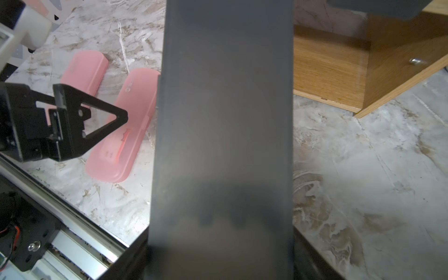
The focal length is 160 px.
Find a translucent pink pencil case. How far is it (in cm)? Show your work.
Position in the image: (109, 163)
Edge pixels: (101, 181), (154, 70)
Apparent size = √((154 − 101)² + (181 − 70)²) = 123 px
True size ≈ 21.5 cm
Depth = focal length × true size / apparent size = 160 × 21.5 / 123 = 28.0 cm
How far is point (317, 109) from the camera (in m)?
0.29
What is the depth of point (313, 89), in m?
0.28
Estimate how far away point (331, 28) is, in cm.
34.1
